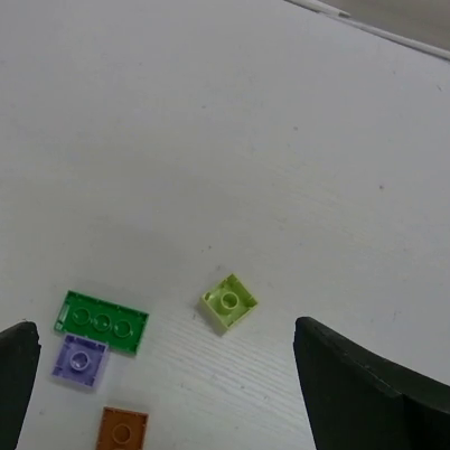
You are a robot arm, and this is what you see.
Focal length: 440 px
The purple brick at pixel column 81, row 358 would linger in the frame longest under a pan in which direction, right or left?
Left
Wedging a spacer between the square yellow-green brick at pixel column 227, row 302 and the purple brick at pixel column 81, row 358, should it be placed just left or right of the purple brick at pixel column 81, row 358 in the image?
Right
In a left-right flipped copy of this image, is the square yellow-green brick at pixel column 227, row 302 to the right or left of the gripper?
Left
